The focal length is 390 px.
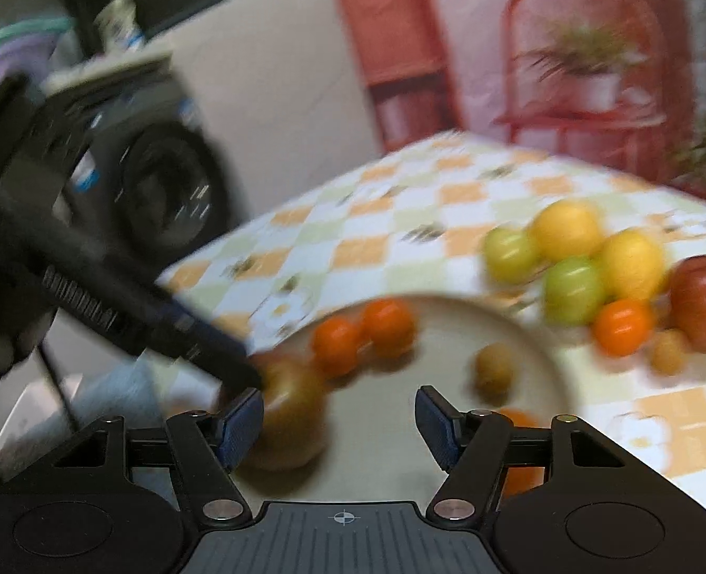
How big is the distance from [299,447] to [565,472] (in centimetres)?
14.9

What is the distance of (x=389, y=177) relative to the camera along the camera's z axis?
1.775 feet

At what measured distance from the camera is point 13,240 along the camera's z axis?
0.107m

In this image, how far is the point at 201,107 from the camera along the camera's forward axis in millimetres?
1204

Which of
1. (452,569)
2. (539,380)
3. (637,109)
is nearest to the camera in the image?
(452,569)

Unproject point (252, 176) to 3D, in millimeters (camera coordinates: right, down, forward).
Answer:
(-356, -399, 1345)

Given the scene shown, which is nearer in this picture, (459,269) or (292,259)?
(459,269)

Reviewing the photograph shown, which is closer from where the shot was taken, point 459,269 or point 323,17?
point 459,269

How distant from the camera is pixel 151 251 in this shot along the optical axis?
969mm

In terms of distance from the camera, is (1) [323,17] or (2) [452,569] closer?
(2) [452,569]

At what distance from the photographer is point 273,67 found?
1.095 m

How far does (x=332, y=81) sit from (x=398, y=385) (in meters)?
1.102

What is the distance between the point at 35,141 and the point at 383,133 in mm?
821

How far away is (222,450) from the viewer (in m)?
0.095

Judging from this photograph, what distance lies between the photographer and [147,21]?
1.088 metres

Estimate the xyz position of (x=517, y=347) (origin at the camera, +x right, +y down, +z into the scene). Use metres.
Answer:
(0.100, 0.035, 0.221)

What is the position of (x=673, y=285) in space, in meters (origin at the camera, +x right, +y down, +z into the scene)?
(0.198, -0.003, 0.183)

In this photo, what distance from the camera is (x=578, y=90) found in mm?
706

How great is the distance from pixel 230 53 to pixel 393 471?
1.307 m

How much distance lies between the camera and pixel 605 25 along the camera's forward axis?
0.589 meters

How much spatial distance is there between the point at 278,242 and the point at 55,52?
152.3cm

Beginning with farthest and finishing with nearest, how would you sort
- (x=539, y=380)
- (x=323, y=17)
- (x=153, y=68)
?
(x=153, y=68), (x=323, y=17), (x=539, y=380)

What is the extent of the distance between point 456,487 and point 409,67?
883mm
